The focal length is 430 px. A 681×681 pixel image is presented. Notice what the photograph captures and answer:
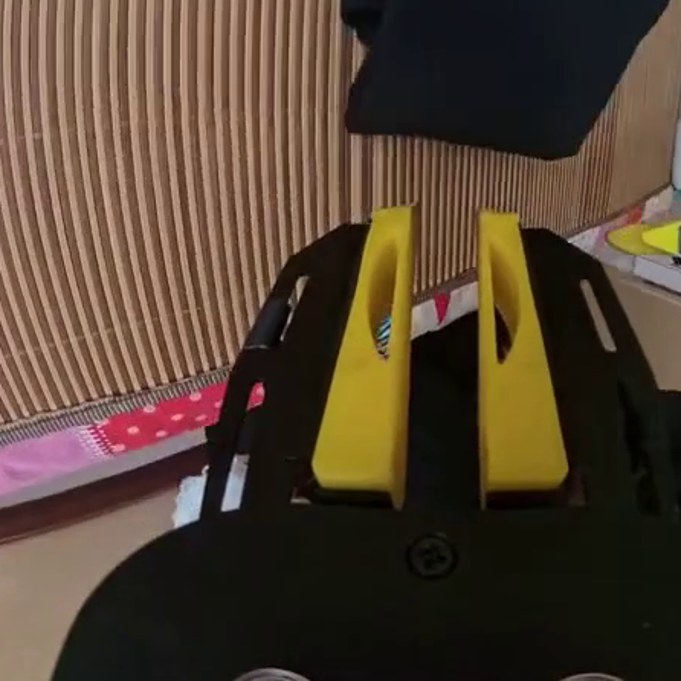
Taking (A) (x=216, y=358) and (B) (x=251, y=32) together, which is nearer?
(B) (x=251, y=32)

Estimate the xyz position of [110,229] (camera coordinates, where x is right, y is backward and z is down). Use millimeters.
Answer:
(-119, -203, -48)

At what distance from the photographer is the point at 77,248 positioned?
19.9 cm

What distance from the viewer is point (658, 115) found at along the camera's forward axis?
0.492m

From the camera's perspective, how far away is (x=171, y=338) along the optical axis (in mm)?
251

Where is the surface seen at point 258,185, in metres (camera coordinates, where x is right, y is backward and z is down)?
(-0.048, -0.231, -0.083)

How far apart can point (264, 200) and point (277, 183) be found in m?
0.012

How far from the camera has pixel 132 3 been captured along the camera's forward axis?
148 mm

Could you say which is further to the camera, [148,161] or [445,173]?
[445,173]

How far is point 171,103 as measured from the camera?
18.4 centimetres

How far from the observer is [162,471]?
1081 mm

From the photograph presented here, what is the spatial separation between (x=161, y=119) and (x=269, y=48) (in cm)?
6.7

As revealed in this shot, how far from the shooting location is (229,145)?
212 millimetres

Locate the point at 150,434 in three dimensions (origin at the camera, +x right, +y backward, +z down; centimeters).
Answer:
(-12.7, -28.3, 6.6)

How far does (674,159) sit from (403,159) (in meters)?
0.723

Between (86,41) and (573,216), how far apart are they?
49.0 centimetres

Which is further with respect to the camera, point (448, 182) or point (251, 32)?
point (448, 182)

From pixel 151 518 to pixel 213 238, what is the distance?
1.008m

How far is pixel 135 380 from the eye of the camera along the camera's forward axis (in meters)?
0.253

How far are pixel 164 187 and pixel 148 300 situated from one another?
63mm

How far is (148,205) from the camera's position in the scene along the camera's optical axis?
20.7 centimetres
